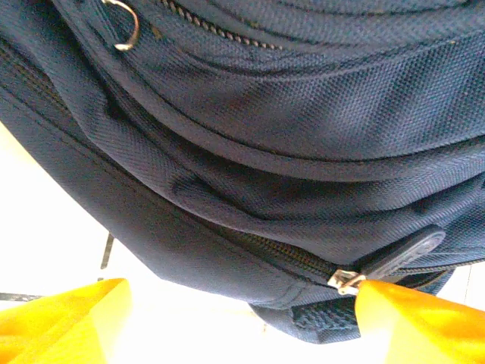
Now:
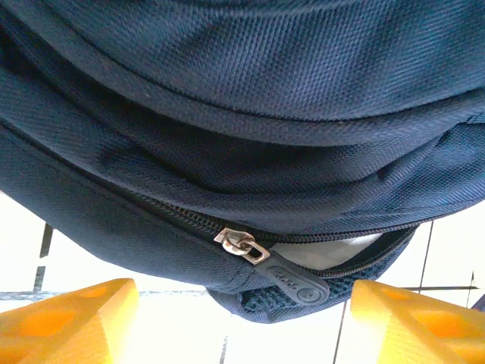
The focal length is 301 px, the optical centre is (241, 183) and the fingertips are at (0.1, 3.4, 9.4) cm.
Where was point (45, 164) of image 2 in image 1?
[129, 189]
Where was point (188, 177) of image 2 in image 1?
[239, 207]
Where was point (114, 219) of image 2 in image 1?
[178, 236]
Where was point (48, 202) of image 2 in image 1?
[122, 220]
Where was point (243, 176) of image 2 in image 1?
[285, 205]
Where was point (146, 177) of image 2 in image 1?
[206, 204]
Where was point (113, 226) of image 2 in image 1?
[176, 242]
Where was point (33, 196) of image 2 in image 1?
[111, 214]
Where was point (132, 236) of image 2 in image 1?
[193, 252]
